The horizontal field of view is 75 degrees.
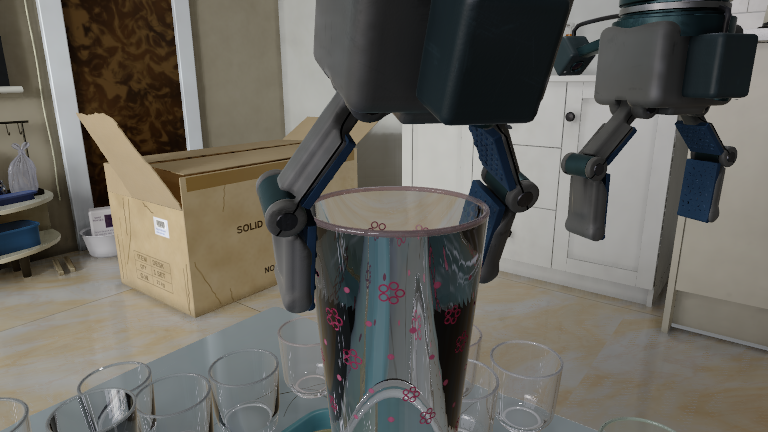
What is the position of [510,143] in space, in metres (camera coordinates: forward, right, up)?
(0.206, 0.052, 0.030)

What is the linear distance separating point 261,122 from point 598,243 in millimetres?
2168

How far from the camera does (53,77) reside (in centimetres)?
222.1

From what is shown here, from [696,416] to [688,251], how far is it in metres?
0.515

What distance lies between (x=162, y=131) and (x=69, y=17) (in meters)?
0.650

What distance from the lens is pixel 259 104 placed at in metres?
3.158

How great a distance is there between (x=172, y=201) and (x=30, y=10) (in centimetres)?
125.9

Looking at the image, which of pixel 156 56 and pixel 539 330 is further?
pixel 156 56

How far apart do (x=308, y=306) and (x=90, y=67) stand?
2.629 meters

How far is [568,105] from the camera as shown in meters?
1.808

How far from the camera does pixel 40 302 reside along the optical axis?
1870 millimetres

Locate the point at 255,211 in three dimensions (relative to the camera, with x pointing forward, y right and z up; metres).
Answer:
(1.874, -0.476, 0.017)

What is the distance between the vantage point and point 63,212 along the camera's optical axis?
2.364m

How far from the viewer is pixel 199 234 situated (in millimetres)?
1700

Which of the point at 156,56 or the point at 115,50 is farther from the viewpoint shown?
the point at 156,56

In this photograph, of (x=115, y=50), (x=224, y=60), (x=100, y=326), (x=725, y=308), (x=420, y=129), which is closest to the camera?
(x=725, y=308)

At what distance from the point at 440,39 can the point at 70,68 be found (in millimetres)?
2636

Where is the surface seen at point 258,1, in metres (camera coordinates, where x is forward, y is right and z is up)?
(3.035, -0.753, 1.288)

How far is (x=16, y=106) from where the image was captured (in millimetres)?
2155

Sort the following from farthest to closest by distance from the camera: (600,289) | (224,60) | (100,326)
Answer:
(224,60)
(600,289)
(100,326)

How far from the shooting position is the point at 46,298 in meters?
1.904

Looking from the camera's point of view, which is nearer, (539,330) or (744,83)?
(744,83)

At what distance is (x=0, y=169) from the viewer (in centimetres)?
214.4
